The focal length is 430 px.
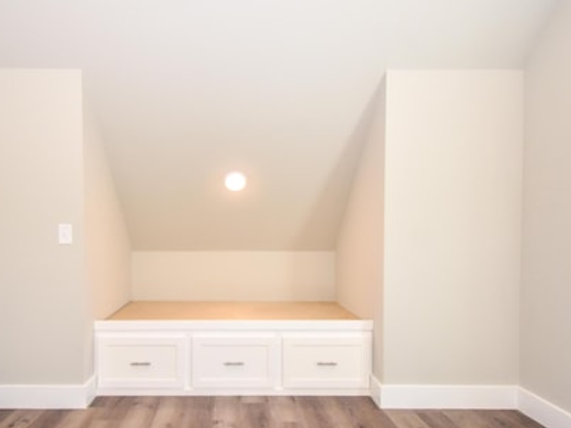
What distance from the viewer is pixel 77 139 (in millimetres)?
2430

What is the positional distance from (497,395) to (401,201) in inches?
52.1

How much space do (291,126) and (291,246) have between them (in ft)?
3.95

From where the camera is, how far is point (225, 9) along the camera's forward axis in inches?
91.2

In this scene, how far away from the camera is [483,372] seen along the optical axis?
9.00 ft

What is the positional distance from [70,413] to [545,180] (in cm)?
304

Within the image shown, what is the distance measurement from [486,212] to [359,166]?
84cm

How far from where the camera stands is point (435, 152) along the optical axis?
2.74m

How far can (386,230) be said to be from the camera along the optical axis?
8.79 ft

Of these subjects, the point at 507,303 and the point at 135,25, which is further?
the point at 507,303

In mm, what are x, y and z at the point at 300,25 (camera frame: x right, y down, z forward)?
(68, -1017, 2429)

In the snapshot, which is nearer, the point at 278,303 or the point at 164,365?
the point at 164,365

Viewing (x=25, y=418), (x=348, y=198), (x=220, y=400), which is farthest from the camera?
(x=348, y=198)

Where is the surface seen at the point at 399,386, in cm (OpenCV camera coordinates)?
(68, 106, 267)

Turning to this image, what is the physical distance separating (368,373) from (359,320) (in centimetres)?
35

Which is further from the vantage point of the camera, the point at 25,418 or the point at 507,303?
the point at 507,303

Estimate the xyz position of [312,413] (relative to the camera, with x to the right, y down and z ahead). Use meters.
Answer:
(0.15, 1.20, 2.53)

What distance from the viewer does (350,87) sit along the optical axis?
272cm

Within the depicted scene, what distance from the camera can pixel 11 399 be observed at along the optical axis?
2331 millimetres

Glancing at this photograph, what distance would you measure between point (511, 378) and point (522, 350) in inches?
7.5

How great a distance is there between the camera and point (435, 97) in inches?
108

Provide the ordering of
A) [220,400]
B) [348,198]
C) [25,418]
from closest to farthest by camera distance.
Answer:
1. [25,418]
2. [220,400]
3. [348,198]

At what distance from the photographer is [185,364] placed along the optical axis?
272 centimetres
